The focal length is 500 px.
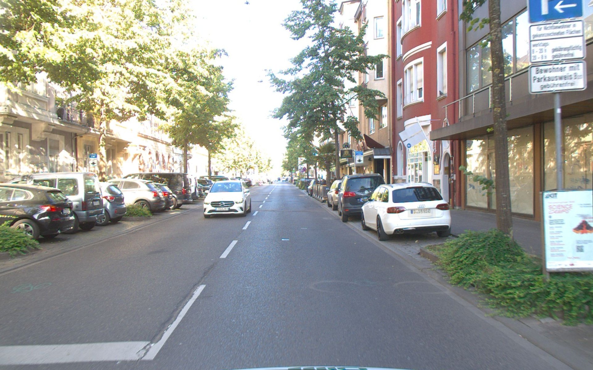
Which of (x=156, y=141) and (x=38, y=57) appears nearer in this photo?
(x=38, y=57)

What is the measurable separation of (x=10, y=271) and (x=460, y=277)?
7988 mm

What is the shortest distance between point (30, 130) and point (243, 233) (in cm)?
1593

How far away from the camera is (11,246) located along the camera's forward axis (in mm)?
10546

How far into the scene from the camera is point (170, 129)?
42.5 m

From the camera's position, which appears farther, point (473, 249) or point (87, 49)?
point (87, 49)

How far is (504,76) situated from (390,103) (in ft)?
84.5

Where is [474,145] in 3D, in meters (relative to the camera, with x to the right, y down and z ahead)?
(6.80, -1.36, 19.64)

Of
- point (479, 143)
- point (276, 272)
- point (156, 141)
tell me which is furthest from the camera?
point (156, 141)

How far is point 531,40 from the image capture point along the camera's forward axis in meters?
5.89

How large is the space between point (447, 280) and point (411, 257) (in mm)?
2261

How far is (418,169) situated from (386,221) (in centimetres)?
1525

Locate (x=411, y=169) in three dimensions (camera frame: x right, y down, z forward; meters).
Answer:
(6.34, -0.67, 28.70)

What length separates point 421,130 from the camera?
78.5ft

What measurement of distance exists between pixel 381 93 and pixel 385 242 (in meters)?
23.6

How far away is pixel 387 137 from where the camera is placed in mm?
34245

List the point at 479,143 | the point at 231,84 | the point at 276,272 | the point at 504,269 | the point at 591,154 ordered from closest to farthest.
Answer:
1. the point at 504,269
2. the point at 276,272
3. the point at 591,154
4. the point at 479,143
5. the point at 231,84

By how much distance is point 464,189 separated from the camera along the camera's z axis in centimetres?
2061

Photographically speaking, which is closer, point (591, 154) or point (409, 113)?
point (591, 154)

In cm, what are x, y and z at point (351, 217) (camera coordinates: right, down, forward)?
(201, 135, 1979)

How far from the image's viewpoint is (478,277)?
670 cm

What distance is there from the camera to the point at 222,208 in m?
21.2

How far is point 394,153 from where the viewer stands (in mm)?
32694
